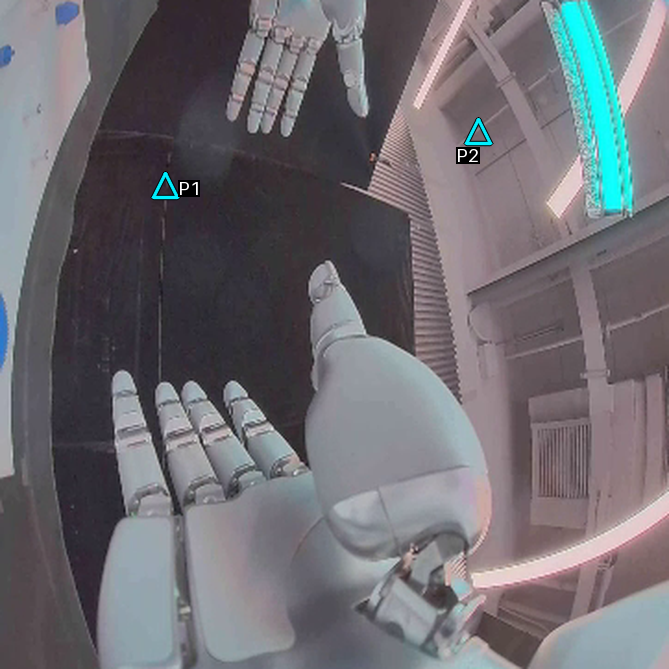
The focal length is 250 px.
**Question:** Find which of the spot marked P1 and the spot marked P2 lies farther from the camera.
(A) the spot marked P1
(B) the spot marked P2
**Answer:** B

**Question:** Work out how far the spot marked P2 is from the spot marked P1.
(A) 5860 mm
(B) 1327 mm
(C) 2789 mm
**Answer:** C

